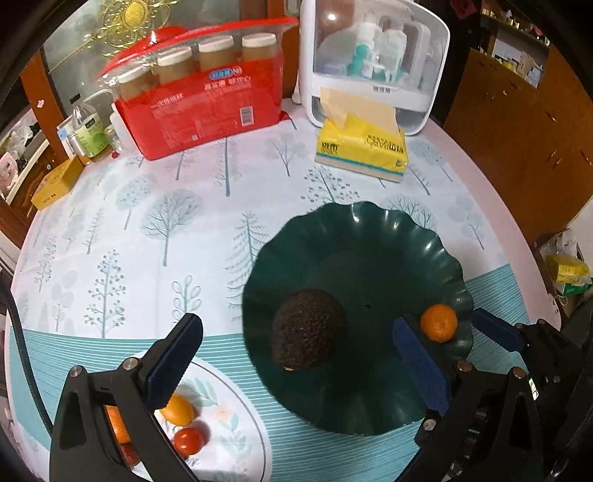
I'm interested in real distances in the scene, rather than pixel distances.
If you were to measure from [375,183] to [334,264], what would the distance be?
0.501 feet

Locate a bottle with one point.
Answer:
[88, 133]

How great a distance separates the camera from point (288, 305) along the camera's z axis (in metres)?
0.162

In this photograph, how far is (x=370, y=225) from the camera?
25.0 centimetres

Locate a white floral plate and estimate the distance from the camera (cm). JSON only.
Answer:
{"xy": [236, 403], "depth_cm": 17.0}

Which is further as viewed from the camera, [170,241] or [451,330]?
[170,241]

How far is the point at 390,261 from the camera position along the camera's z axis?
0.777ft

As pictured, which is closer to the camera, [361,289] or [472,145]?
[361,289]

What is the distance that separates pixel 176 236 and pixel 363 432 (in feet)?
0.955

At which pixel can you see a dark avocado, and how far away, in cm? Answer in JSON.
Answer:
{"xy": [308, 330], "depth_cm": 15.7}

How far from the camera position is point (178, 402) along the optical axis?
149 mm

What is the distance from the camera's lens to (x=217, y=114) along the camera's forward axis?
314 millimetres

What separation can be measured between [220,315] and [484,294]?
0.323 metres

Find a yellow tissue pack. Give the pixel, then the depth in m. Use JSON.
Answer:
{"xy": [359, 148], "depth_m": 0.282}

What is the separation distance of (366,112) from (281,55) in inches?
6.77

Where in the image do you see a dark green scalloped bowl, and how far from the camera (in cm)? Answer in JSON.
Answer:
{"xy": [371, 237], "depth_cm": 24.8}

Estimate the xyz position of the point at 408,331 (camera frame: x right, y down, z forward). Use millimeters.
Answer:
(53, 37, 93)

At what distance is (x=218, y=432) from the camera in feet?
0.504

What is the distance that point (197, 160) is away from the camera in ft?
1.103

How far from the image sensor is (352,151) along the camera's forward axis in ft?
0.950

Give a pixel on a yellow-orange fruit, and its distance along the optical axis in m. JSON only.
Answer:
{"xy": [178, 409], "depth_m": 0.144}

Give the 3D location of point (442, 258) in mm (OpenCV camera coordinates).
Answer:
(169, 8, 222)

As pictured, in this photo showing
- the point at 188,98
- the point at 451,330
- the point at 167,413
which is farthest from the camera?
the point at 188,98
